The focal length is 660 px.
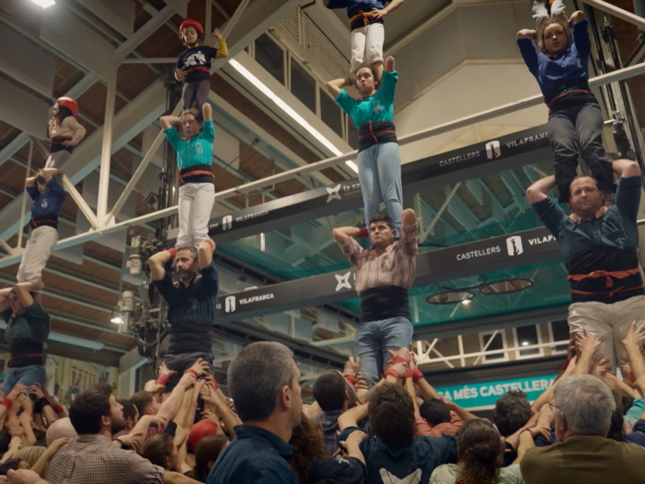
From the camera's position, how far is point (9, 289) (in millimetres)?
5981

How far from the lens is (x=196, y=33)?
19.2 ft

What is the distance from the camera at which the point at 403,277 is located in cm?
440

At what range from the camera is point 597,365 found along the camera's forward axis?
12.2 ft

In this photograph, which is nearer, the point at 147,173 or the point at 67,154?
the point at 67,154

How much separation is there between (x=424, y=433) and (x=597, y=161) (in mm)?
1997

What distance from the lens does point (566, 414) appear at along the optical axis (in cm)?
231

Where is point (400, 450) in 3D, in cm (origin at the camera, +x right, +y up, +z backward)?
(31, -82, -261)

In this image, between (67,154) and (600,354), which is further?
(67,154)

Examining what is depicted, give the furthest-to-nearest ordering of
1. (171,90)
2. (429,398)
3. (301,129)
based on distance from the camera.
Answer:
(301,129)
(171,90)
(429,398)

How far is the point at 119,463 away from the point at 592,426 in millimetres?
1783

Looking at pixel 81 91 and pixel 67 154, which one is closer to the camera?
pixel 67 154

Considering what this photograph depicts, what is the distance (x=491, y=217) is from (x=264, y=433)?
25.0ft

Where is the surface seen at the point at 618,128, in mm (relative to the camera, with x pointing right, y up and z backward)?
(2610, 1004, -5923)

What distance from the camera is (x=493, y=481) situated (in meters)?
2.49

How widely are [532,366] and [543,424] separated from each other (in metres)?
8.42

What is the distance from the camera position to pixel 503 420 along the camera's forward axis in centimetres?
311

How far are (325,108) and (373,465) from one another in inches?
409

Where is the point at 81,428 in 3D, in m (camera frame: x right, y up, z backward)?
(-1.03, -0.80, -2.77)

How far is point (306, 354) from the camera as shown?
44.1 feet

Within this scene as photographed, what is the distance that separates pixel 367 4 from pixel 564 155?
2133 millimetres

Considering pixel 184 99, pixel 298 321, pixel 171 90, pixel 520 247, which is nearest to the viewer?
pixel 184 99

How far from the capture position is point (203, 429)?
366 cm
